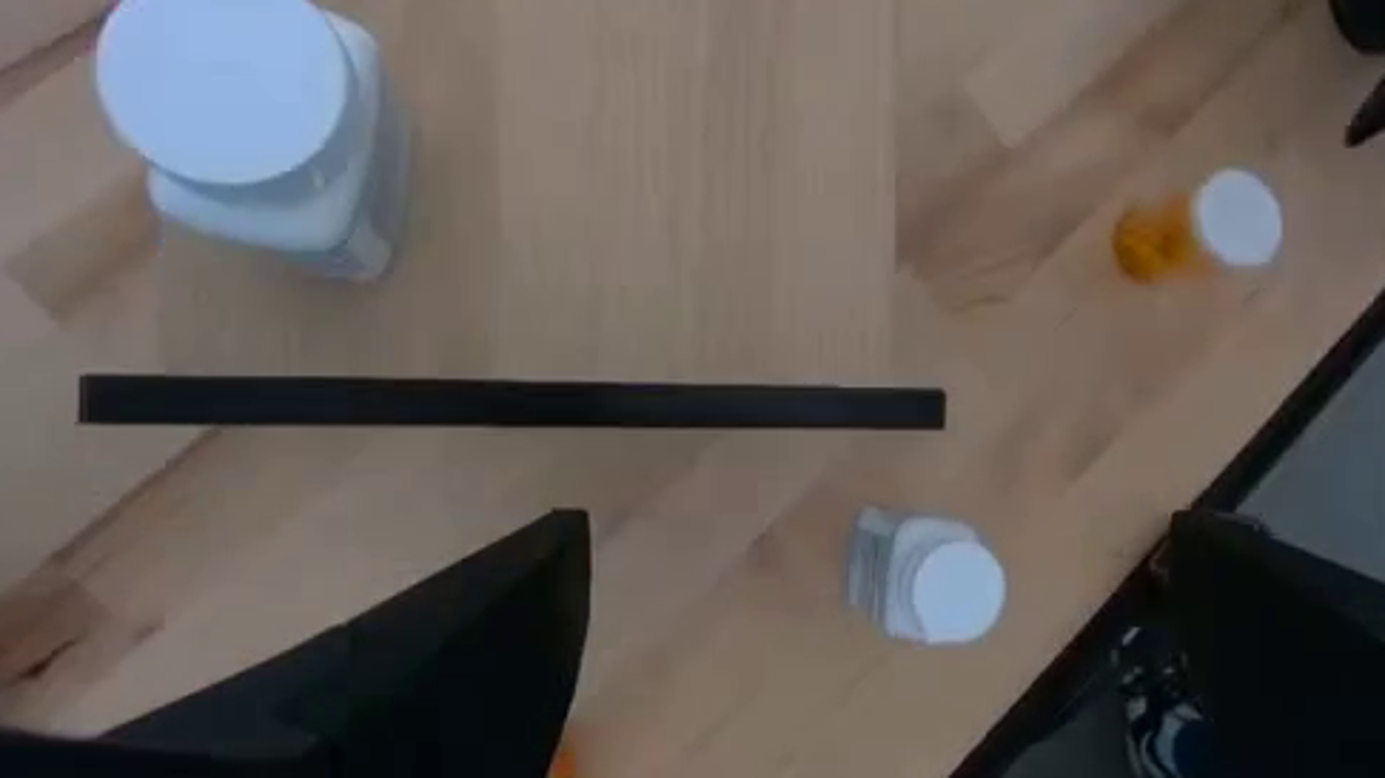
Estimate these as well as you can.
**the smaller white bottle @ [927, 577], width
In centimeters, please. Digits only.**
5.1

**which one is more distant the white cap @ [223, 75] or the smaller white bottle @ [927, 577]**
smaller white bottle

